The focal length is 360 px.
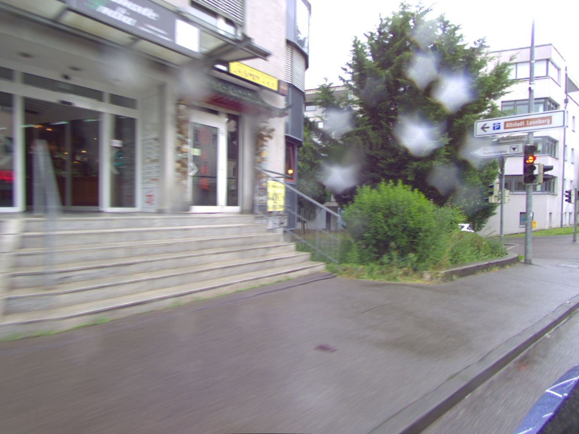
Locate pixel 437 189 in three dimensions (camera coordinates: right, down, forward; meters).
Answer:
(5.79, -1.03, 14.40)

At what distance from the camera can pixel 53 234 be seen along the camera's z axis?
441cm

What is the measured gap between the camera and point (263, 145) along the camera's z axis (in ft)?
31.2

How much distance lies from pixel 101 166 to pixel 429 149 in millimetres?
9769

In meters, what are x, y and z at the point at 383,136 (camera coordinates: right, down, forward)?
(3.75, -3.11, 14.66)

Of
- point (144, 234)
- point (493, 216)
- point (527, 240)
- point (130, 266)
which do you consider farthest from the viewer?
point (493, 216)

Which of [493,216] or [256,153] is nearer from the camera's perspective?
[256,153]

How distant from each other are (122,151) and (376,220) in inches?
256

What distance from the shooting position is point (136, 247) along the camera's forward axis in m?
4.98

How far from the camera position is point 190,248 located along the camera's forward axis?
569 cm

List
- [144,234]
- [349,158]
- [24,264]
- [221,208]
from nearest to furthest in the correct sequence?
[24,264], [144,234], [221,208], [349,158]

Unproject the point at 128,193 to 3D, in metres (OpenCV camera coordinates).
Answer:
(-4.07, -0.58, 8.84)

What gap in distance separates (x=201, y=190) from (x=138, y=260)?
18.9 feet

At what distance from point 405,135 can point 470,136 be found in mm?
2720

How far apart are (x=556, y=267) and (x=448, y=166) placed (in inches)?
183

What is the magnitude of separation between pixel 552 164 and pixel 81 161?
3270 centimetres

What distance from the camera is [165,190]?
7.70m

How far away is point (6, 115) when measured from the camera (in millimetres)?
9955

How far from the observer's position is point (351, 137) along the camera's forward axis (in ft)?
43.7

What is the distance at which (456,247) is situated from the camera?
9.19 m

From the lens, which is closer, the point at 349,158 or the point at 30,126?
the point at 30,126

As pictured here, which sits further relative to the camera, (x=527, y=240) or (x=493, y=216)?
(x=493, y=216)

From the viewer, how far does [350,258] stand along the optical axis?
881 cm
